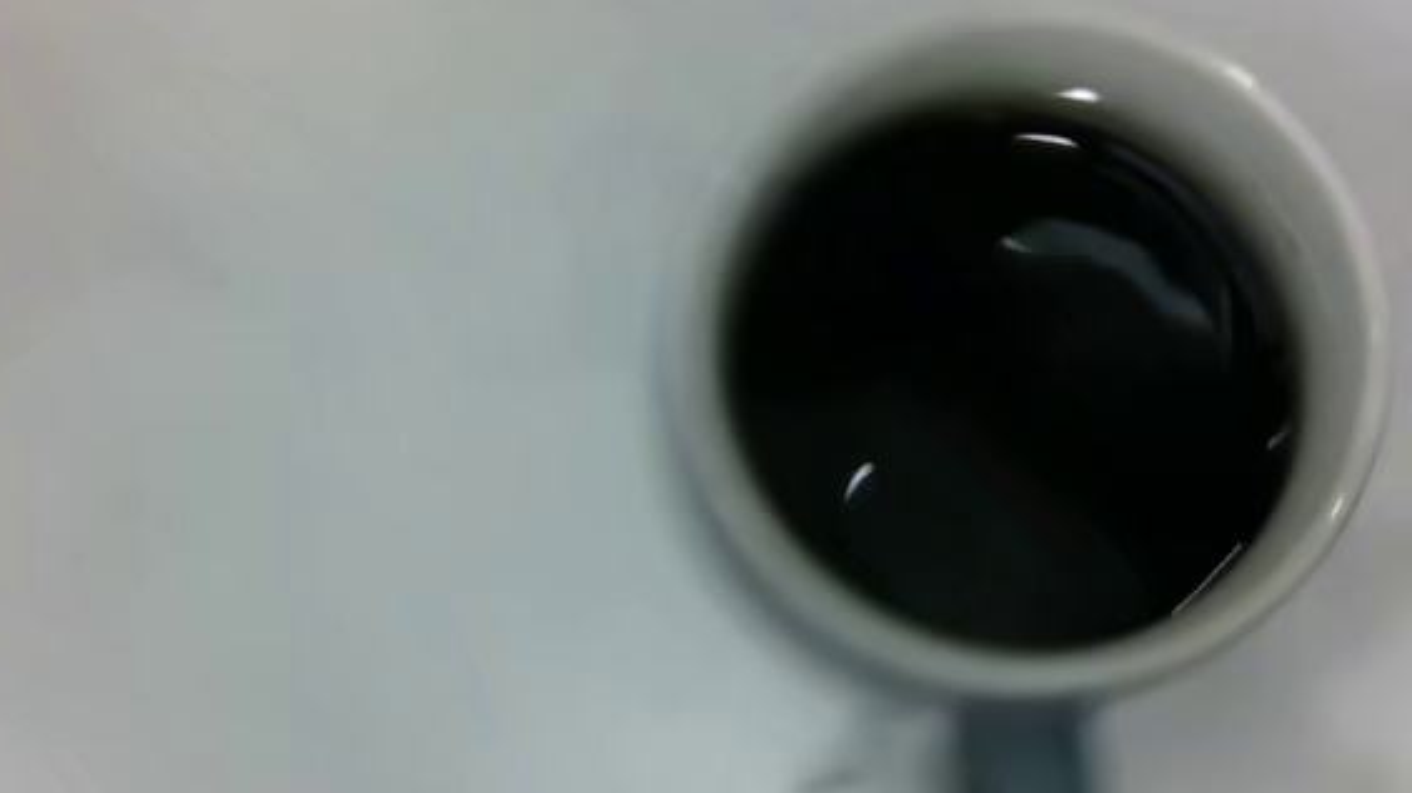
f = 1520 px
(1) To get rid of the cup with a single half-width crop, which side should I cut away, left or right?
Solution: Right
(2) Is the cup closer to the image's left edge than to its right edge?
Solution: No
